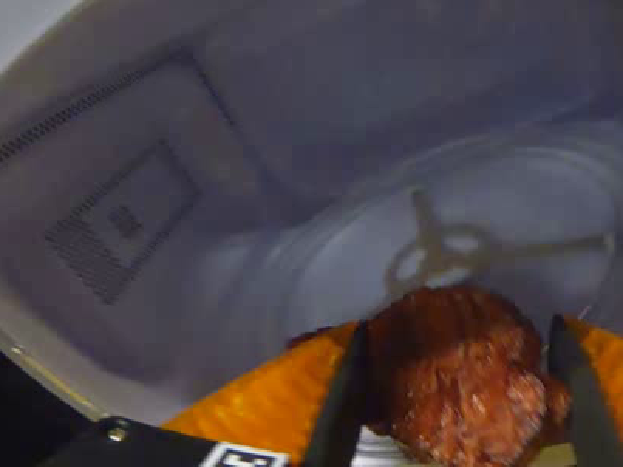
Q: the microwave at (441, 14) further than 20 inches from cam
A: no
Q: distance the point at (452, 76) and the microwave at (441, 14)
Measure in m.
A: 0.043 meters
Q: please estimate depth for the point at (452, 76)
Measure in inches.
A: 10.6 inches
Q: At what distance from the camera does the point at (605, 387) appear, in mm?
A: 92 millimeters
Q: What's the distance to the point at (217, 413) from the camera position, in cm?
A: 10.5 centimeters
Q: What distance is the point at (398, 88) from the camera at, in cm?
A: 28.8 centimeters
